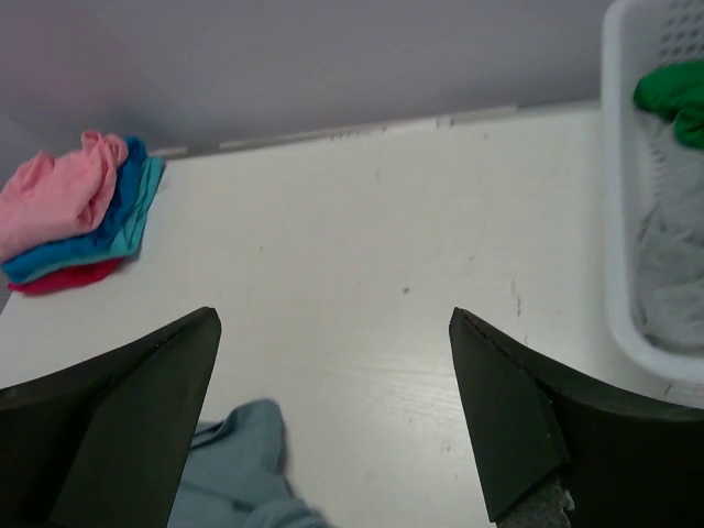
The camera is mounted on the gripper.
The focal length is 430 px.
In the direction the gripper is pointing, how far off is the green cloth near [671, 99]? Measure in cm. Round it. 29 cm.
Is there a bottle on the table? No, there's no bottle.
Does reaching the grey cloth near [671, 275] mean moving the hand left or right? Right.
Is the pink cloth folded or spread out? The pink cloth is folded.
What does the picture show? A gripper's two dark jaws are above a white table with colourful cloth items and a white basket on it.
